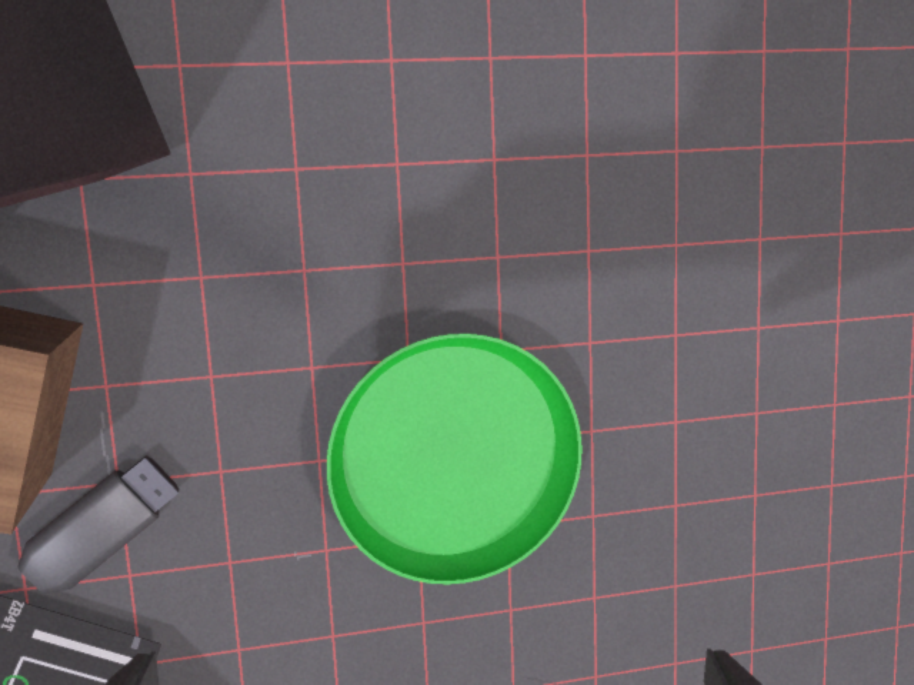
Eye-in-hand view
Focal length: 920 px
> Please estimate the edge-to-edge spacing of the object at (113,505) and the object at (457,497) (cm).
4 cm
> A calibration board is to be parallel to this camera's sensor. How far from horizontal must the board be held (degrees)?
16°
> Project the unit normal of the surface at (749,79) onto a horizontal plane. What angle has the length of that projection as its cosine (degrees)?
90°
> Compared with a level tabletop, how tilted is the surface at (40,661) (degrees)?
53°
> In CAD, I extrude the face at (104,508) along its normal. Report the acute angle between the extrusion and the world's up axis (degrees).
1°
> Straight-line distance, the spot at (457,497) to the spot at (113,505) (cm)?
10 cm
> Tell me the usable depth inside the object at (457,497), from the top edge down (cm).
1 cm
